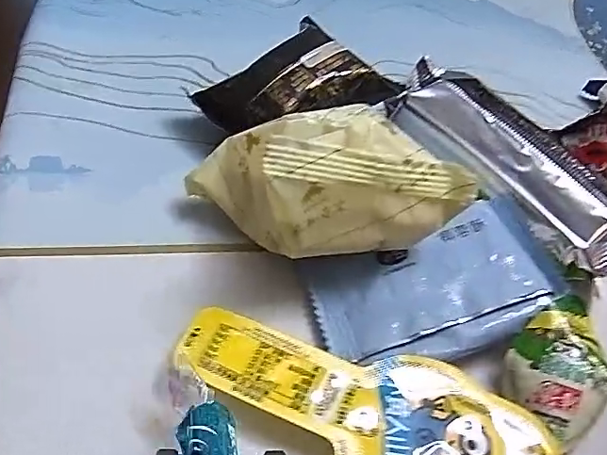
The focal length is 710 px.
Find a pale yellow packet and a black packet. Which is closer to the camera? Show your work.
Pale yellow packet: pixel (313, 183), depth: about 19.4 cm
Black packet: pixel (308, 73), depth: about 25.8 cm
Depths: 19.4 < 25.8
Closer: pale yellow packet
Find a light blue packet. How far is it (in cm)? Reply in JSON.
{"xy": [444, 298], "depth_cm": 21.9}
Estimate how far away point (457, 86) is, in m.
0.280
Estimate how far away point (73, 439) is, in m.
0.198
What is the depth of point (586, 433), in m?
0.209
